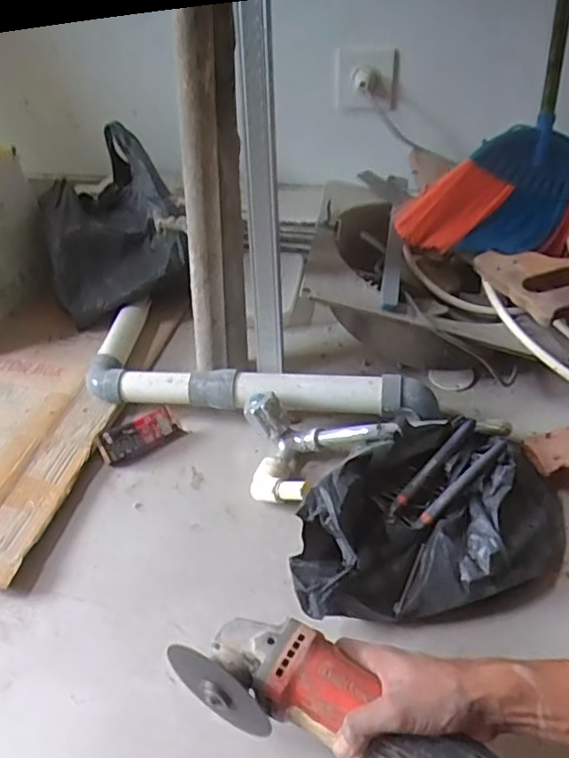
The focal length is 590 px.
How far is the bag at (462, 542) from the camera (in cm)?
63.2
